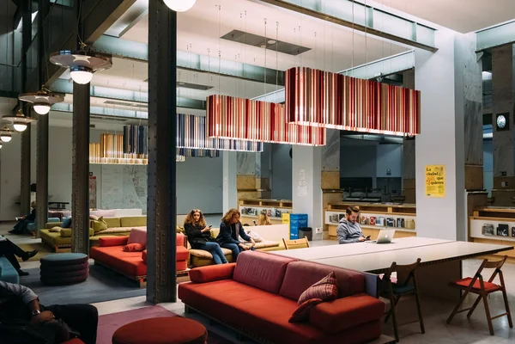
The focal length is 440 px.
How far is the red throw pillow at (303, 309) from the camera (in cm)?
414.1
